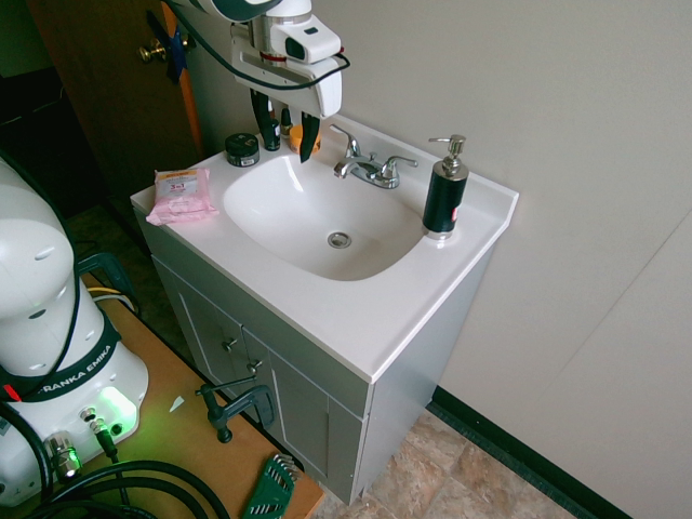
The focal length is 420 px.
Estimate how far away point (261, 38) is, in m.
0.559
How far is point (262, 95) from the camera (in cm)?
67.4
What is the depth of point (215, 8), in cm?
46.8
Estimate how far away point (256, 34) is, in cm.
55.9
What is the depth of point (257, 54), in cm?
61.9
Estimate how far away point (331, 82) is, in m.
0.576
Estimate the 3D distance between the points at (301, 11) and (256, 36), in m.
0.067
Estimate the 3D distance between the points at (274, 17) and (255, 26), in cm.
3.1
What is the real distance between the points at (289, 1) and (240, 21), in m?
0.126
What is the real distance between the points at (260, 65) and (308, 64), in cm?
10.9
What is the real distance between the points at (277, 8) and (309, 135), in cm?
18.3
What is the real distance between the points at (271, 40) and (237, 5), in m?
0.096
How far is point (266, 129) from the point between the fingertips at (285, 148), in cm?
4.6
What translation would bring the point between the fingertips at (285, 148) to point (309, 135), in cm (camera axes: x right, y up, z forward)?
4.5, 0.6, -5.6
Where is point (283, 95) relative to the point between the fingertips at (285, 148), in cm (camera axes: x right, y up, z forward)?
1.0, 5.4, -9.2
